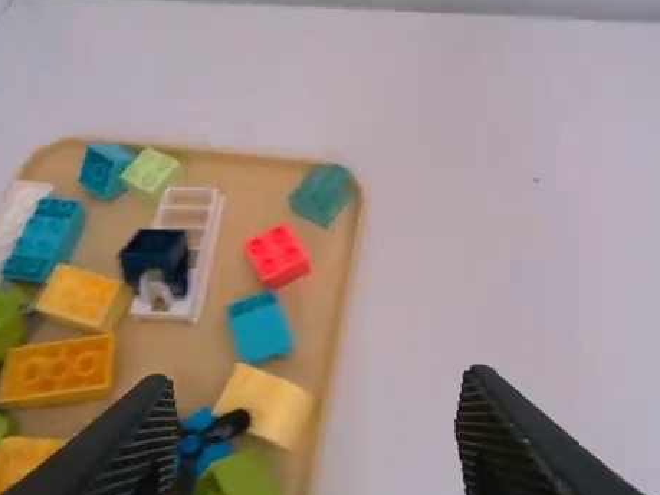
### which one closer to gripper, the orange-yellow brick at (56, 371) or the pale yellow brick at (263, 405)?
pale yellow brick

### Checking alignment with the wooden tray at (334, 328): does the arm go left or right?
right

### What forward distance along the gripper's pointing direction separates the fingertips from the wooden tray at (334, 328), in inches?
8.0

### Is the dark blue block at (156, 258) at a distance of less than 20 inches from the tips of the gripper fingers? (yes/no)
yes

### From the jaws, how far left or right is the red brick at (278, 256), in inches? Use signs: + is right.
-1.0

### How far from the camera would you say the red brick at (278, 256) is, in inches?
14.1

